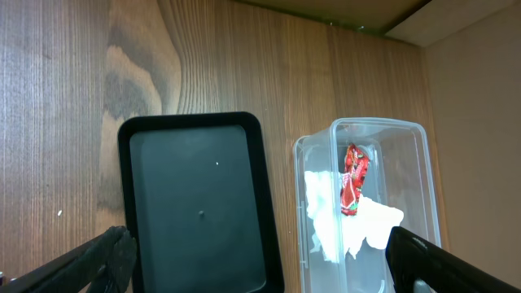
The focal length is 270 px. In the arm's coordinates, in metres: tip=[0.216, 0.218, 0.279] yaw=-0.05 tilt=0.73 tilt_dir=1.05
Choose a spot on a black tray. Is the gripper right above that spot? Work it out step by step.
Black tray: pixel (198, 196)
Spot straight below the gripper: (178, 206)
Offset right in the image ≈ 0.026 m
Offset up in the image ≈ 0.014 m
Image right, in the arm's axes = (cos(yaw), sin(yaw)) = (cos(-0.05), sin(-0.05)) = (0.999, -0.050)
Image up, in the arm's axes = (-sin(yaw), cos(yaw)) = (0.050, 0.999)
Move = offset right · image right + offset up · image up = 0.026 · (0.999, -0.050) + 0.014 · (0.050, 0.999) = (0.027, 0.013) m
Target = tip + move = (0.216, 0.218) + (0.027, 0.013) = (0.243, 0.231) m
Length of the move = √(0.027² + 0.013²) = 0.030 m
Lined up (within 0.02 m)? 0.030 ≥ 0.02, so no
